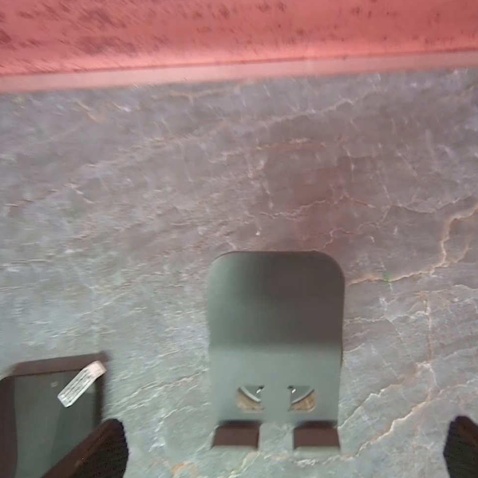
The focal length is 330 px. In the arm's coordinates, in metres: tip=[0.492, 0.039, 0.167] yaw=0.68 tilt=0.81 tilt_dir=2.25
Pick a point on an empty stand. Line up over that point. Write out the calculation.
Empty stand: at (274, 332)
Spot straight below the gripper: (277, 410)
Gap right in the picture ≈ -0.002 m
Gap up in the picture ≈ 0.036 m
Picture right, in the arm's axes = (cos(yaw), sin(yaw)) = (cos(0.68), sin(0.68)) = (0.778, 0.629)
Picture up, in the arm's axes = (-sin(yaw), cos(yaw)) = (-0.629, 0.778)
Move = gap right × picture right + gap up × picture up = -0.002 × (0.778, 0.629) + 0.036 × (-0.629, 0.778) = (-0.024, 0.027) m
Target = tip + move = (0.492, 0.039) + (-0.024, 0.027) = (0.468, 0.066) m
Distance to move = √((-0.024)² + 0.027²) = 0.036 m
Already lined up (within 0.02 m)? 0.036 ≥ 0.02, so no
